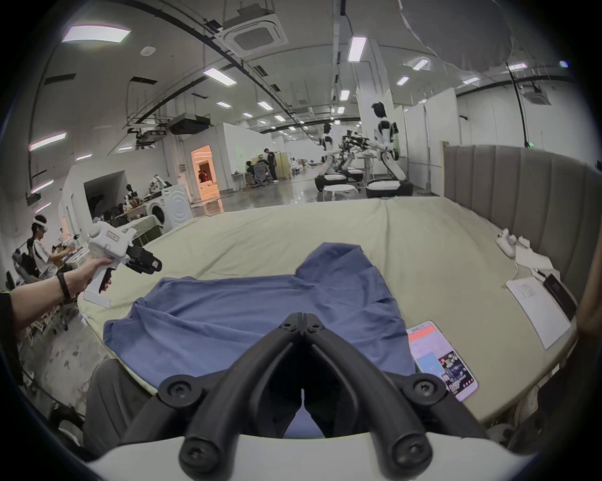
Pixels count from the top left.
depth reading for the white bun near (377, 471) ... No white bun visible
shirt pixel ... (244, 310)
